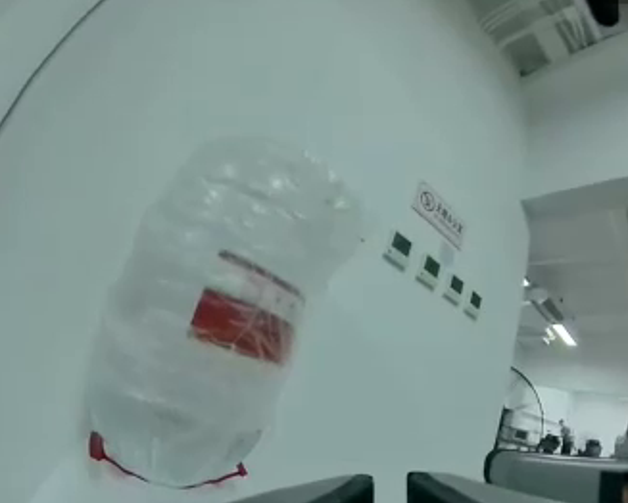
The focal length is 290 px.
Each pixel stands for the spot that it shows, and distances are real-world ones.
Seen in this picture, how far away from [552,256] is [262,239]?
419.4cm

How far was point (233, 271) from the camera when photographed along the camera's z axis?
1.094ft

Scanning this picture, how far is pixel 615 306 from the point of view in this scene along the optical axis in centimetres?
301.6

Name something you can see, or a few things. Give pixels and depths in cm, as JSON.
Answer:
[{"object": "bottle", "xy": [212, 331], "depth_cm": 30.9}]

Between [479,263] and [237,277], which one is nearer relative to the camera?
[237,277]

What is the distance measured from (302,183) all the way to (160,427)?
13.09 inches

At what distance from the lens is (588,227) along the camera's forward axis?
245.2 cm

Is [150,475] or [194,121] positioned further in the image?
[194,121]

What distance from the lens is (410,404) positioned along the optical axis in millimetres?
713

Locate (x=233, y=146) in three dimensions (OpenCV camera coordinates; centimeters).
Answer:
(-10.7, -13.8, 39.9)

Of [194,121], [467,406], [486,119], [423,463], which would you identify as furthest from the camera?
[486,119]

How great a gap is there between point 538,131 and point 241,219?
6.344 ft

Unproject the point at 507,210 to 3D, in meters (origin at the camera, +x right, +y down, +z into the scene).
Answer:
(0.878, -0.241, 1.189)

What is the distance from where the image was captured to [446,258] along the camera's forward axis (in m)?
0.90

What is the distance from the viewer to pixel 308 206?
381 millimetres

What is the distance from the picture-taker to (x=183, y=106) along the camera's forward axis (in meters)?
0.61

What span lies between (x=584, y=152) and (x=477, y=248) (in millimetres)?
920

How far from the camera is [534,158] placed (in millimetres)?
1369
